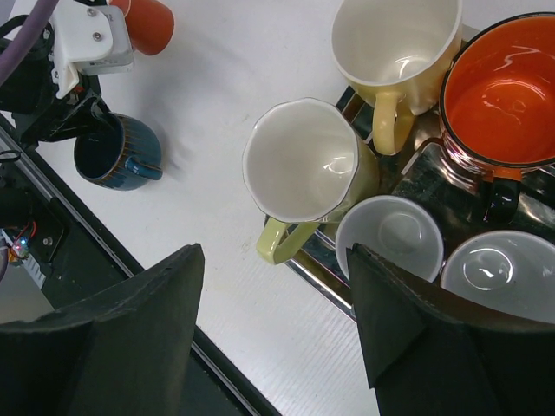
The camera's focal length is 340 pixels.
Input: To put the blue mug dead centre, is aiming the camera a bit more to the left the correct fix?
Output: yes
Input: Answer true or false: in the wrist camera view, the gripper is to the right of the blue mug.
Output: true
